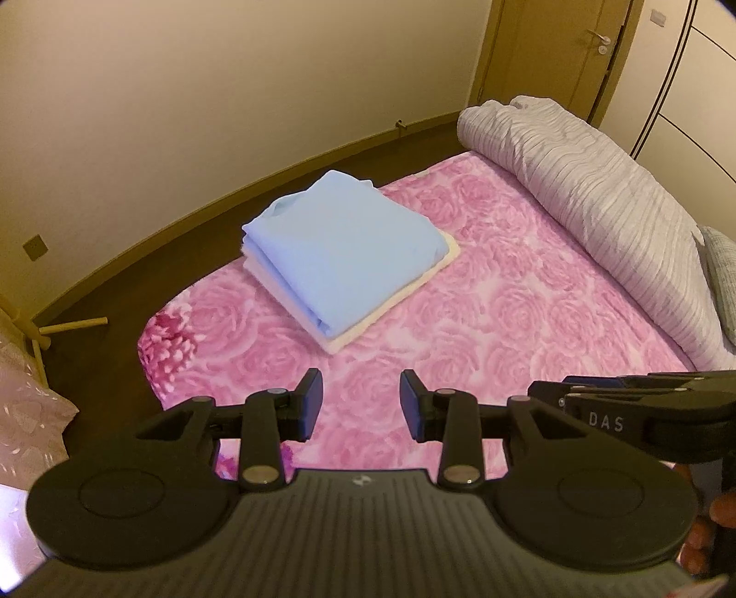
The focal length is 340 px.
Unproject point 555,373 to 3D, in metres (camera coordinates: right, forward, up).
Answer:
(0.326, 0.502, -0.131)

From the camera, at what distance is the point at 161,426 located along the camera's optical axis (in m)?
0.07

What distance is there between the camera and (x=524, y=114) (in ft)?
2.56

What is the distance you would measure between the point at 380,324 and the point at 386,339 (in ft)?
0.08

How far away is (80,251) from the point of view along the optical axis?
1.00 metres

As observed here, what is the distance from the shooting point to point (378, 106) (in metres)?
1.61

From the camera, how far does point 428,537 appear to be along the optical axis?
45mm

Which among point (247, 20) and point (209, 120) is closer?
point (247, 20)

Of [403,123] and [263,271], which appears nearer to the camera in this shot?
[263,271]

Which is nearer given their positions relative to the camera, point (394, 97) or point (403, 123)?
point (394, 97)

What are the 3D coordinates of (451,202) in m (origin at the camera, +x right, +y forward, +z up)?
(0.189, 0.692, 0.199)

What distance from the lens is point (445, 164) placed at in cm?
79.4

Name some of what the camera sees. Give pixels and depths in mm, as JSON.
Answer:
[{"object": "pink rose blanket", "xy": [529, 322], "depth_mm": 552}, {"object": "folded blue garment", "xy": [342, 249], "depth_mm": 495}]

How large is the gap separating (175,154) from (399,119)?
4.136ft

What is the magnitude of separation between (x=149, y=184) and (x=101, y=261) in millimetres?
394

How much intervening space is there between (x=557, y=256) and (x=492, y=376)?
350 millimetres

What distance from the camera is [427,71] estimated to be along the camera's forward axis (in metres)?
1.61

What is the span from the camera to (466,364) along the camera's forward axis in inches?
19.30
